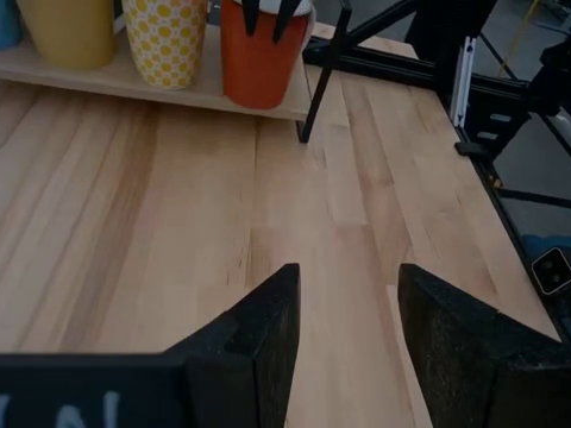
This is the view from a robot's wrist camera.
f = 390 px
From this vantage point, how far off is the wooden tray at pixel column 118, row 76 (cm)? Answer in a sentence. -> Its depth is about 46.4 cm.
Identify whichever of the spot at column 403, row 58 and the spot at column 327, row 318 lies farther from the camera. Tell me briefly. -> The spot at column 403, row 58.
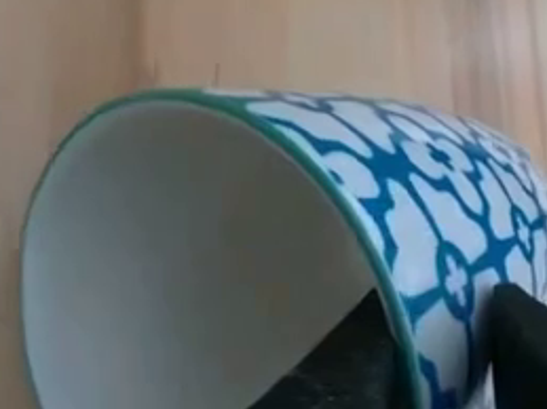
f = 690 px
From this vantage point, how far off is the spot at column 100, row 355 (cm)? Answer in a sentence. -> Its depth is about 14.6 cm.
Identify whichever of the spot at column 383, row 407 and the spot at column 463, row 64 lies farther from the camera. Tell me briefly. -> The spot at column 463, row 64.
